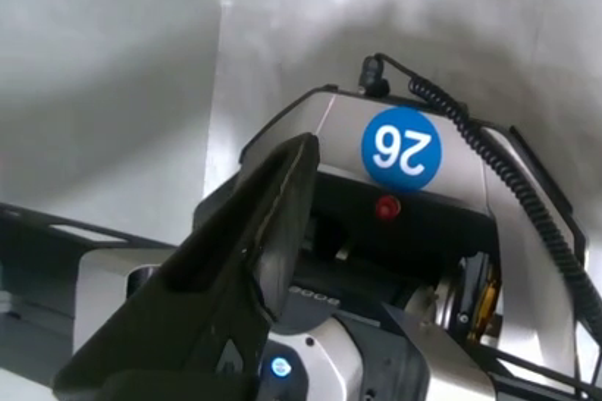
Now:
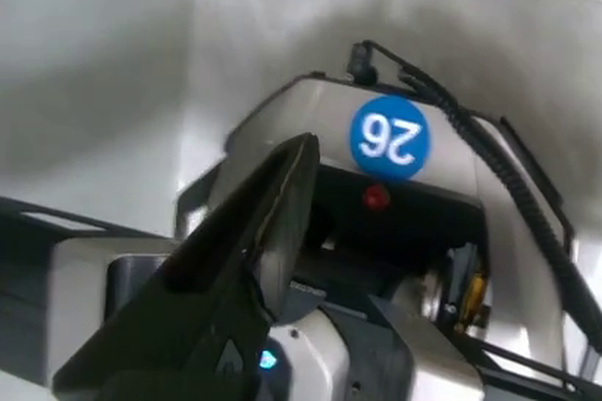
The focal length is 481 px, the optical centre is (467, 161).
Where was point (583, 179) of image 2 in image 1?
[594, 193]
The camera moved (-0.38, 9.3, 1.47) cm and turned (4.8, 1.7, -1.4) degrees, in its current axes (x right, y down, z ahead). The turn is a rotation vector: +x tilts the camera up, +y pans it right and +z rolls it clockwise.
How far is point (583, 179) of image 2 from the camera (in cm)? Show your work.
Match in image 1: (594, 193)
Lens distortion: small
With the camera's turn undone = (594, 193) rotated by (-4.8, -1.7, 1.4) degrees = (579, 236)
Parallax in y = 236 - 179 = 57 px
Pixels from centre = 236 - 161 = 75 px
Depth = (focal length * move down - pixels from centre * move ahead) / parallax = (481 * 9.3 - 75 * 1.47) / 57 = (4473.3 - 110.25) / 57 = 4363.05 / 57 = 76.5 cm
